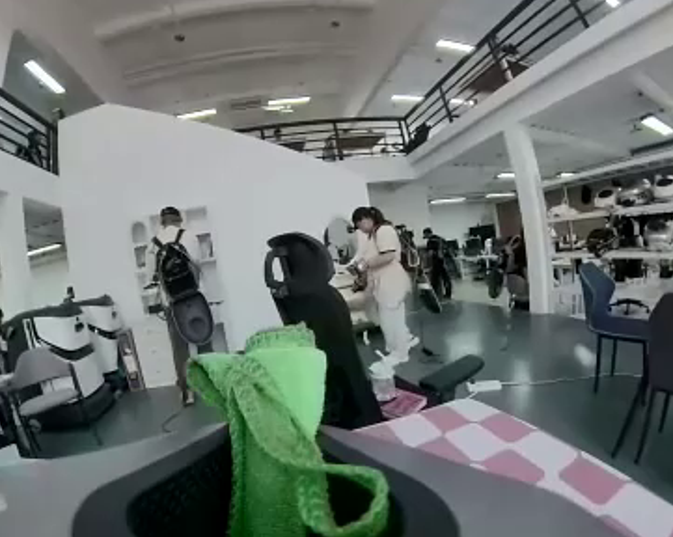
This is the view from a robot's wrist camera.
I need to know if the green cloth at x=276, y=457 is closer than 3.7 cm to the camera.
no

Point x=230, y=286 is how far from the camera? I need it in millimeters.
I'd say 3040 mm.

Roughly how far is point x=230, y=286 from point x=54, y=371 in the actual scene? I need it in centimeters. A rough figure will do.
Around 197 cm, point to point.

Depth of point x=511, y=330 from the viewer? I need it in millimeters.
Roughly 3017 mm from the viewpoint.

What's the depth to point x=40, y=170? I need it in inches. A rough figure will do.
Looks like 84 in.

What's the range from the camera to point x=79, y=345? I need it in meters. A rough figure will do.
Its depth is about 1.71 m.

